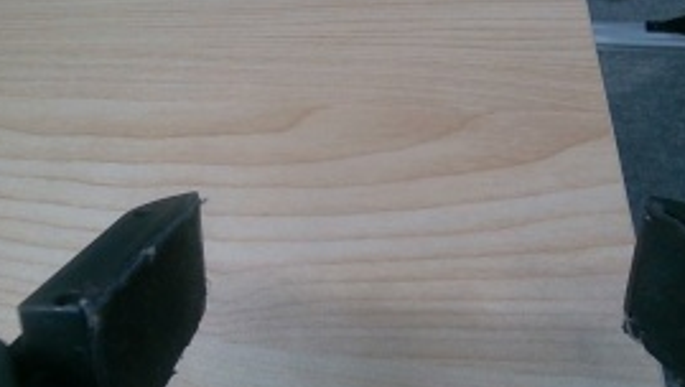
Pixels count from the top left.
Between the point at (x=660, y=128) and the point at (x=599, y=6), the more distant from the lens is the point at (x=599, y=6).
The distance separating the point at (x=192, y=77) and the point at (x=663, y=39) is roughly 131.5 centimetres.
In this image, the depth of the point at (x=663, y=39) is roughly 122.1 centimetres.
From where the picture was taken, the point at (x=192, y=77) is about 20.6 centimetres away.
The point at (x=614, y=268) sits 13.3 centimetres from the camera.
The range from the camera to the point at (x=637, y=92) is 111.6 centimetres.
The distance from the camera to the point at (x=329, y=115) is 18.3 centimetres.
